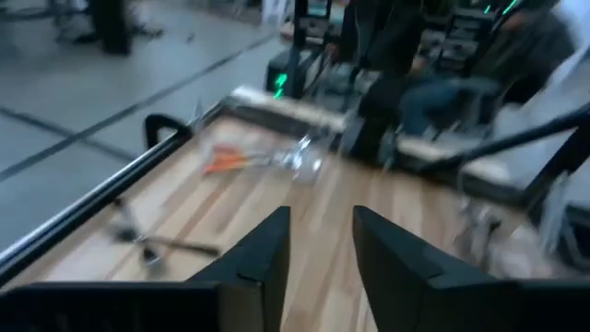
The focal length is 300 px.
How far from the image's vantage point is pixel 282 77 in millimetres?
2219

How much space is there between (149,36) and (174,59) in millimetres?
812

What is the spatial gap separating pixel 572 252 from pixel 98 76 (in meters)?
3.328

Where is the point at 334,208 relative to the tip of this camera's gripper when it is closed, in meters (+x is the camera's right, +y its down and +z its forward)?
(0.058, 0.055, 0.438)

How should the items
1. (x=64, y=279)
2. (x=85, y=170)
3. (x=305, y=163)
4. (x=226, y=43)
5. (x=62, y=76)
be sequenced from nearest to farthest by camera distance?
(x=64, y=279), (x=305, y=163), (x=85, y=170), (x=62, y=76), (x=226, y=43)

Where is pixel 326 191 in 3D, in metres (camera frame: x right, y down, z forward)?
(0.058, 0.044, 0.582)

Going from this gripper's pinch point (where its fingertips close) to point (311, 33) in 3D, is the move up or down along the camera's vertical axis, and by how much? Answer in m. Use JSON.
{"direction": "up", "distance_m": 0.161}

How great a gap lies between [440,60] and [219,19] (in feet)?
17.326

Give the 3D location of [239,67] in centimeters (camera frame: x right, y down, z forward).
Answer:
(-66.2, -115.5, 342.1)

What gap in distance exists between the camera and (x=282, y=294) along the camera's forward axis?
8.5 centimetres

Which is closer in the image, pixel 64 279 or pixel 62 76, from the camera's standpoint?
pixel 64 279

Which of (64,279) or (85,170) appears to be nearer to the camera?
(64,279)

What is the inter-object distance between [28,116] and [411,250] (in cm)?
277.1

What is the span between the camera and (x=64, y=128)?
2015mm

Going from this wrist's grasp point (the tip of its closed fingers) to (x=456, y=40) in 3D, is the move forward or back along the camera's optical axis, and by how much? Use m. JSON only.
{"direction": "forward", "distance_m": 0.156}

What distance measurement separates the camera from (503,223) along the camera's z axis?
59.0 cm

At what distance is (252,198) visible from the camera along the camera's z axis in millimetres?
532

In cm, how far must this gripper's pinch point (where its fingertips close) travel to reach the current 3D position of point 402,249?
4.1

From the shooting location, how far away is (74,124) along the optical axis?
81.55 inches

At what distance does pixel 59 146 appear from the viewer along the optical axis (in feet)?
6.137

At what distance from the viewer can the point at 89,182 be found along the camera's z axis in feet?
5.482

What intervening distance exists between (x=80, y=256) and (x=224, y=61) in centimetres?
345.5

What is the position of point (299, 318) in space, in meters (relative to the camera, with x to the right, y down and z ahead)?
(0.003, 0.190, 0.376)

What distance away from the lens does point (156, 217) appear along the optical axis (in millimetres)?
464

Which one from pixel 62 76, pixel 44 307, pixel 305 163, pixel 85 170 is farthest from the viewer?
pixel 62 76

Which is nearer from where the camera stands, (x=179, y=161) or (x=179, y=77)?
(x=179, y=161)

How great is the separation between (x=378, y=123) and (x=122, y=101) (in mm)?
2437
